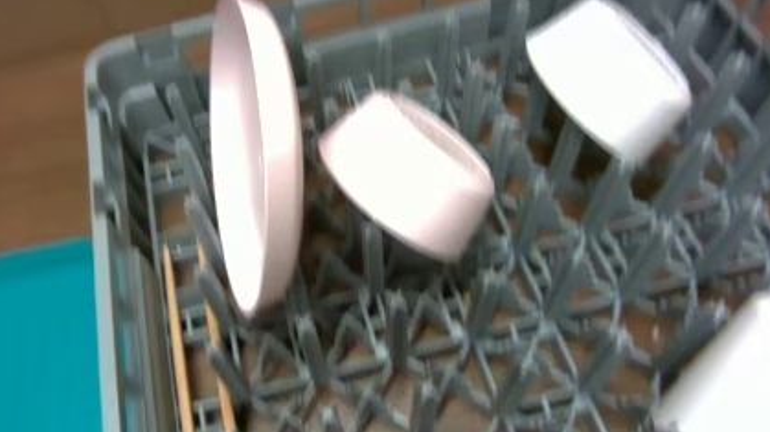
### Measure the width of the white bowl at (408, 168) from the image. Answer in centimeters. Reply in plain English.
In reality, the white bowl at (408, 168) is 10.5 cm wide.

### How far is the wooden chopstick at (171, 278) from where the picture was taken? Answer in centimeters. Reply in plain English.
Seen from the camera, the wooden chopstick at (171, 278) lies at a depth of 44.2 cm.

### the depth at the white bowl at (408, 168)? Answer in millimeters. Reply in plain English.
The distance from the camera to the white bowl at (408, 168) is 335 mm.

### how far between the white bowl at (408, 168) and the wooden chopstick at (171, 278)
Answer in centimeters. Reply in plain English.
As the crow flies, the white bowl at (408, 168) to the wooden chopstick at (171, 278) is 19.9 cm.

